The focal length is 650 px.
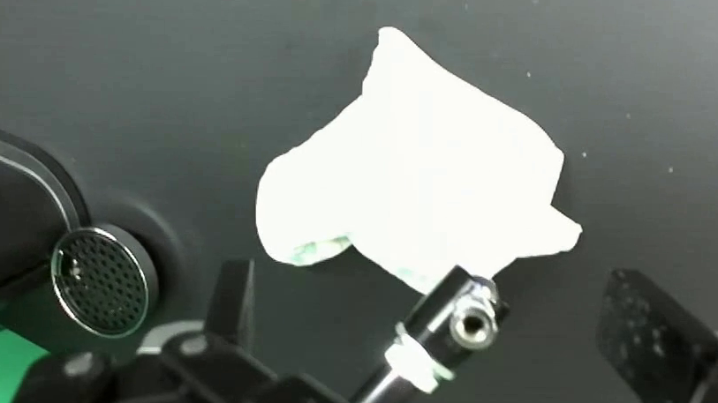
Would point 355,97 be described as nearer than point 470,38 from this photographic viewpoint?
No

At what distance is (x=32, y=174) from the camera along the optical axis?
1.641 feet

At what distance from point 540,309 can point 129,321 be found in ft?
0.990

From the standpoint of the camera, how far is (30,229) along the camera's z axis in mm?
477

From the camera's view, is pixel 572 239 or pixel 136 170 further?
pixel 136 170

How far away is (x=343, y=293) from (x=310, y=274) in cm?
2.7

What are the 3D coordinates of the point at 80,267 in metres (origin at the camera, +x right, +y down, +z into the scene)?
(-0.218, 0.052, 0.492)

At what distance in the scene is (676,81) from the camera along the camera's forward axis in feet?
1.212

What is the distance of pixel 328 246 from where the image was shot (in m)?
0.444

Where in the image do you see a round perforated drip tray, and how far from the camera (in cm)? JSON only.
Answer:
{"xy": [103, 279], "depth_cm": 48.6}

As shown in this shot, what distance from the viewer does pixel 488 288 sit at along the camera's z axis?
0.273 metres

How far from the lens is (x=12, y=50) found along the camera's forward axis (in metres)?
0.485

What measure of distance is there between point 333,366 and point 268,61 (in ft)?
0.753

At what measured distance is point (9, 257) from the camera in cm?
45.4

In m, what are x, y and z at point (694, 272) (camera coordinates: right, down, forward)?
(0.196, 0.042, 0.396)

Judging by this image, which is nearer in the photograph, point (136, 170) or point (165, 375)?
point (165, 375)

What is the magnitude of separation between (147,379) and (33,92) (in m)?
0.454

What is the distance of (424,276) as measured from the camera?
1.411 feet
